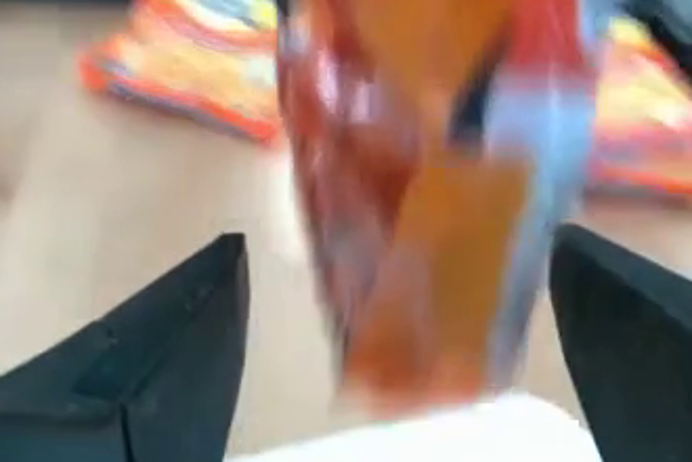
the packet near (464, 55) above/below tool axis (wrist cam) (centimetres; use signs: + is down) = -4
